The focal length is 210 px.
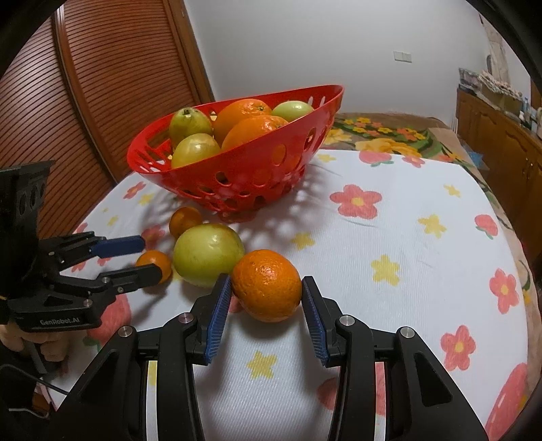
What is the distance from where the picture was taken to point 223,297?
99 millimetres

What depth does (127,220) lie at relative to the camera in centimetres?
27.1

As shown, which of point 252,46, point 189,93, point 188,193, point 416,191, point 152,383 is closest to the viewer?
point 152,383

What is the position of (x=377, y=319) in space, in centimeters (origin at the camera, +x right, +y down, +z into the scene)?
(7.5, 6.3, 11.4)

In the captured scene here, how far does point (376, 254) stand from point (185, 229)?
0.554 feet

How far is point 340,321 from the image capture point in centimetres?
7.6

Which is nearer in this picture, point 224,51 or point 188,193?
point 188,193

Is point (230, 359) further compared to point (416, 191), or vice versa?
point (416, 191)

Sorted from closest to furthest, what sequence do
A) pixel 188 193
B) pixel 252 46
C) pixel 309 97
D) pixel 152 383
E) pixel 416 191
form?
1. pixel 152 383
2. pixel 188 193
3. pixel 416 191
4. pixel 309 97
5. pixel 252 46

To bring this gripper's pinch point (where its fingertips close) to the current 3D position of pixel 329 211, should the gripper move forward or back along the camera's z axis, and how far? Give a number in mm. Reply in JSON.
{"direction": "forward", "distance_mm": 66}

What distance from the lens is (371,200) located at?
7.60 inches

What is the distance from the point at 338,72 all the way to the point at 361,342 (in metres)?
2.072

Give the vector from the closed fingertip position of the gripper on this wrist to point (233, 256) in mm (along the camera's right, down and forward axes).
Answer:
(-23, -14, 12)

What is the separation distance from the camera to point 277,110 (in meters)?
0.212

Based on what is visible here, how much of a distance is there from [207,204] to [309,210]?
10.1 cm

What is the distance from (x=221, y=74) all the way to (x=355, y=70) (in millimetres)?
1344

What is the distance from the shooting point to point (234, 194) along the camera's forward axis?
170mm

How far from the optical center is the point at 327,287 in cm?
14.1

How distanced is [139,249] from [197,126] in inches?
6.04

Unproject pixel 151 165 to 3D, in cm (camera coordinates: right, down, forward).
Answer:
(-13.3, -6.9, 21.2)

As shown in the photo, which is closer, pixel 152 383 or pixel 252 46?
pixel 152 383

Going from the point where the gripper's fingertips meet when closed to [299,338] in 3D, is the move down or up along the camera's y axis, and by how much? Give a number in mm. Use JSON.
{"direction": "down", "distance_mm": 37}

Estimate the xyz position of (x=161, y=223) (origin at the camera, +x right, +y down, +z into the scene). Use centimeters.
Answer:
(-13.2, -0.1, 24.2)

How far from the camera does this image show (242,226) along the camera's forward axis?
0.678ft

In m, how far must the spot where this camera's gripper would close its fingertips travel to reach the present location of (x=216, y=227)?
0.053

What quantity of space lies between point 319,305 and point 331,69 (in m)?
2.055

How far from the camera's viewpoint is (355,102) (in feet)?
5.246
